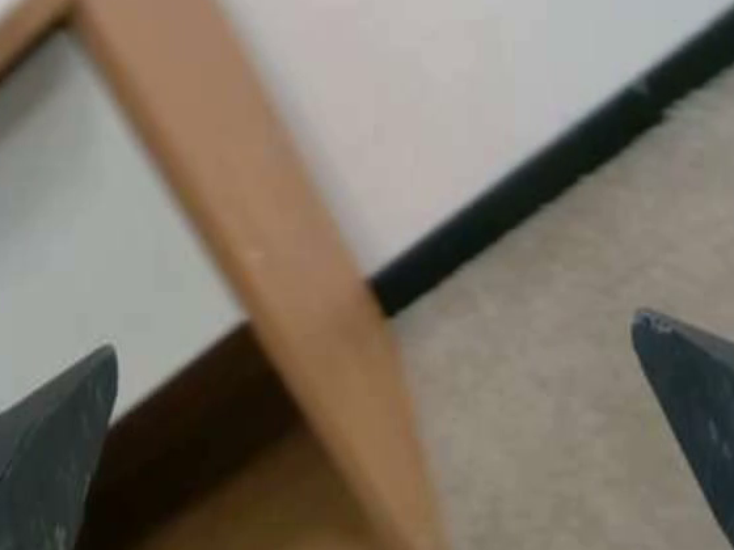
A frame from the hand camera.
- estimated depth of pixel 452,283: 806 mm.
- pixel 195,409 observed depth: 768 mm.
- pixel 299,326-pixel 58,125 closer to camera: Pixel 58,125.
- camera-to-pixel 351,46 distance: 715 mm.
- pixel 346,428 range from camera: 433 mm.
